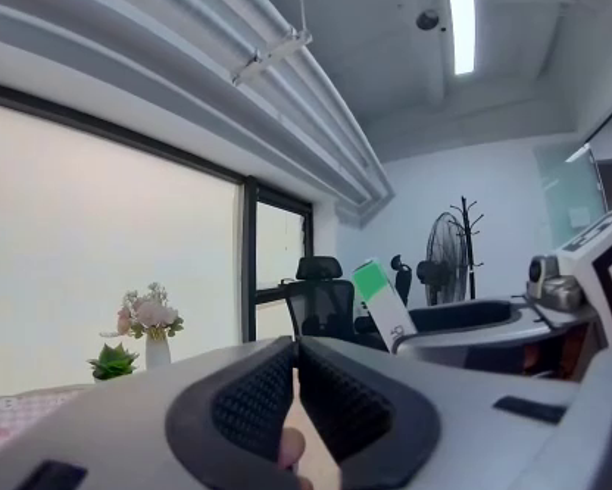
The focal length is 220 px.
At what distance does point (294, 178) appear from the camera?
5.557 feet

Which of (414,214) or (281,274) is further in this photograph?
(414,214)

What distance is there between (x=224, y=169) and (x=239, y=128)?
0.345 m

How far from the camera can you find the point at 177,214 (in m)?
1.179

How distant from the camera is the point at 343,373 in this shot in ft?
0.242

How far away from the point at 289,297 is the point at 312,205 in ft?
3.939

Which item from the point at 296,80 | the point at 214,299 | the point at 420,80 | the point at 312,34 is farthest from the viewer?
the point at 420,80

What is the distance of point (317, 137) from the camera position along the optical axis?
1.464 metres

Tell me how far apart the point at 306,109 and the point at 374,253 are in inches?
89.44

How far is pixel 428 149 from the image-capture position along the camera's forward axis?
9.011 ft

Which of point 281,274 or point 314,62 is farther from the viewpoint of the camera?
point 281,274

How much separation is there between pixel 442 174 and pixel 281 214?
2.252m

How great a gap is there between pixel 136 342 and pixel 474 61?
2.994 metres

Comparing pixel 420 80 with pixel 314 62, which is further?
pixel 420 80

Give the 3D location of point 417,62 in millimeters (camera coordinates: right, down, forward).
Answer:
(1363, -2146, 2012)

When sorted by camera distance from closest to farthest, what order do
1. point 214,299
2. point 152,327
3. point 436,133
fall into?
point 152,327 → point 214,299 → point 436,133

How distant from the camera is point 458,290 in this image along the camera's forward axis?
1393 millimetres

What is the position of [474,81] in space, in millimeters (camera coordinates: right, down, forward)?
(2429, -2250, 2248)

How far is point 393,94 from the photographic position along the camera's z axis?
262.5 centimetres

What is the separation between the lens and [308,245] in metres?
2.362

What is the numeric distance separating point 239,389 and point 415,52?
3.133 m

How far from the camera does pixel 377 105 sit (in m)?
2.852

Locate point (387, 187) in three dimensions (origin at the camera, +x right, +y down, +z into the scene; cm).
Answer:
(103.2, -71.1, 265.2)
